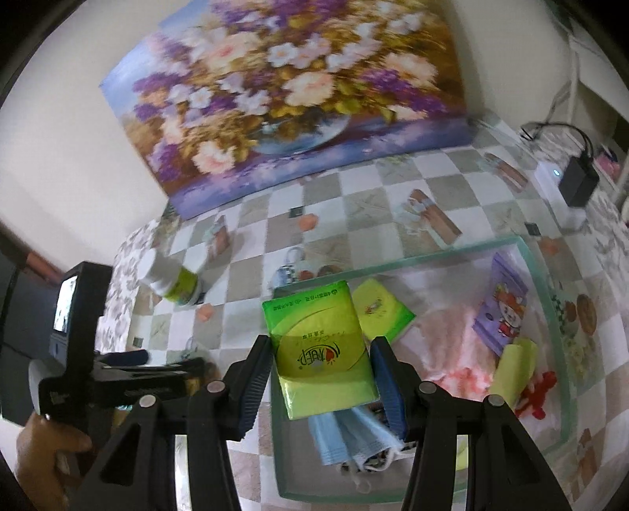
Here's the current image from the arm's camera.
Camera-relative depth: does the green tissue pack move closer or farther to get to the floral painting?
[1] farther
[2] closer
[1]
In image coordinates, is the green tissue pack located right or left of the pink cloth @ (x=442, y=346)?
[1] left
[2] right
[1]
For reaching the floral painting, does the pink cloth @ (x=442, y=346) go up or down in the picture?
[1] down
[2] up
[2]
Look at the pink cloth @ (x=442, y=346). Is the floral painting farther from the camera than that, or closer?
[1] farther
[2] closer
[1]
